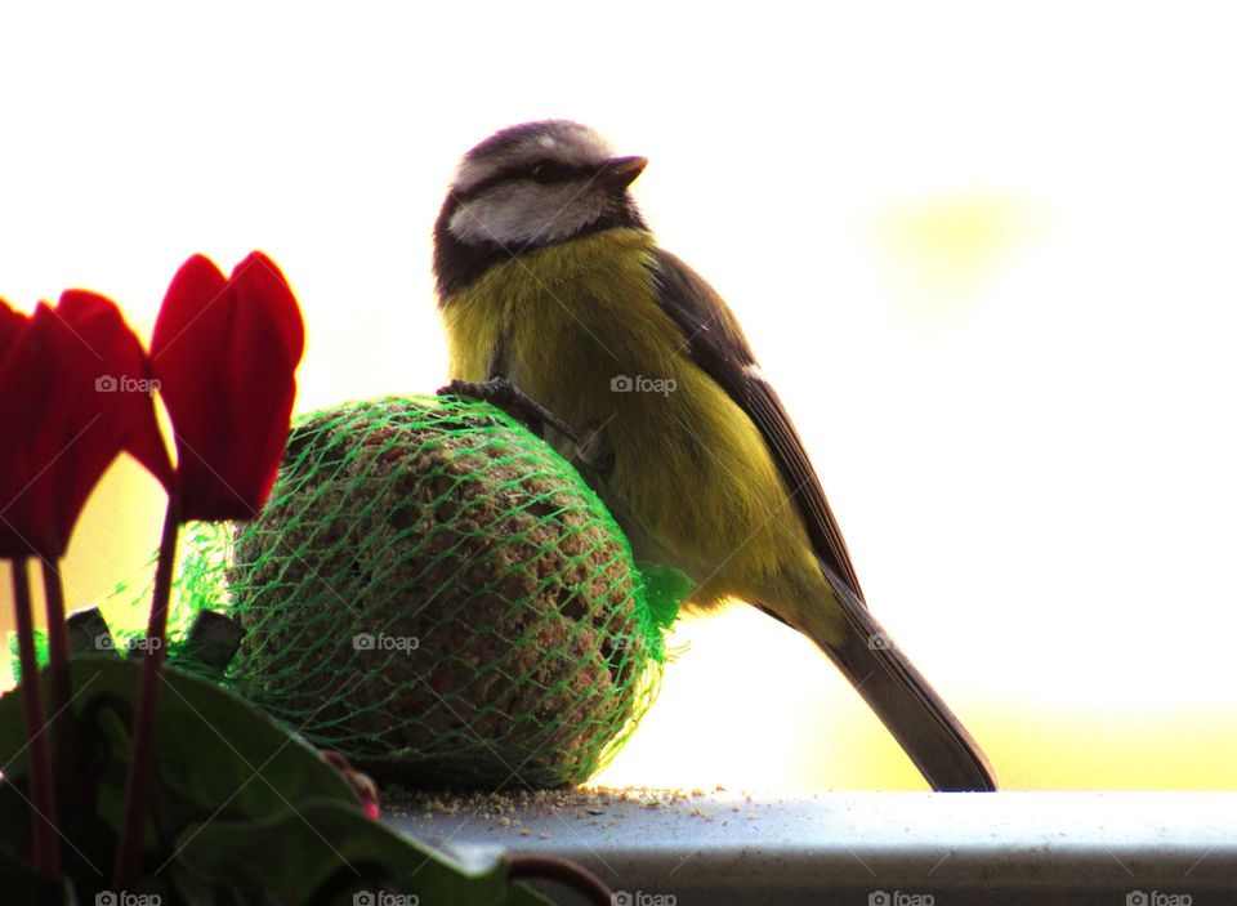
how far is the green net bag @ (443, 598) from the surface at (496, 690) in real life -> approx. 15mm
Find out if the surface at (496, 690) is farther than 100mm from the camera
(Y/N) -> Y
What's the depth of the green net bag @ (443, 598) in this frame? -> approx. 283mm
